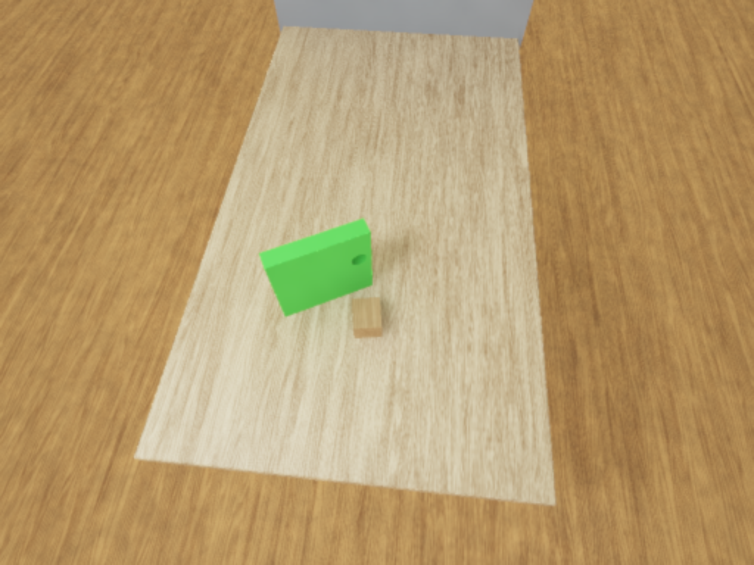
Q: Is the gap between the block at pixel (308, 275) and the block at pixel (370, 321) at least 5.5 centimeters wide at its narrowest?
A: No.
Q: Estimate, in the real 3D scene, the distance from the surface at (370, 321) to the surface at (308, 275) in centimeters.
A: Approximately 11.9 centimeters.
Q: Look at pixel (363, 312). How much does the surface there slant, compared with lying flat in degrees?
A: Approximately 0°.
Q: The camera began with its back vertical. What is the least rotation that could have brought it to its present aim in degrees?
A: Approximately 61°.
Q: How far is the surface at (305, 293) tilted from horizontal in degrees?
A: Approximately 90°.
